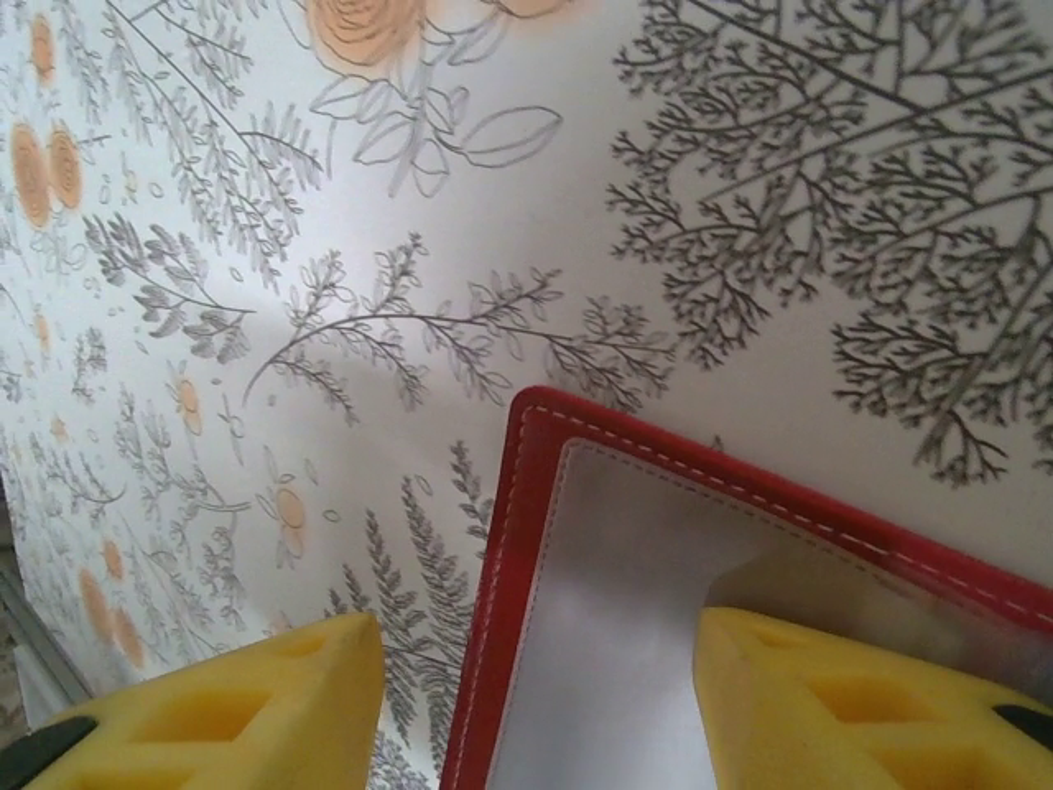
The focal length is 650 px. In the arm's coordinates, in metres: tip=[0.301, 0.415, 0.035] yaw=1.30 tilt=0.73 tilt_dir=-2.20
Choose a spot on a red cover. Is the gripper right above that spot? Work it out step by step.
Red cover: at (547, 418)
Going straight down, the gripper lands at: (606, 592)
Offset right in the picture: about -0.011 m
Offset up in the picture: about 0.028 m
Picture right, in the arm's axes = (cos(yaw), sin(yaw)) = (cos(1.30), sin(1.30)) = (0.267, 0.964)
Picture up, in the arm's axes = (-sin(yaw), cos(yaw)) = (-0.964, 0.267)
Move = offset right * picture right + offset up * picture up = -0.011 * (0.267, 0.964) + 0.028 * (-0.964, 0.267) = (-0.030, -0.003) m
Goal = tip + move = (0.301, 0.415) + (-0.030, -0.003) = (0.271, 0.412) m
Distance to move = sqrt((-0.030)^2 + (-0.003)^2) = 0.030 m
Lined up (within 0.02 m)? 0.030 >= 0.02, so no
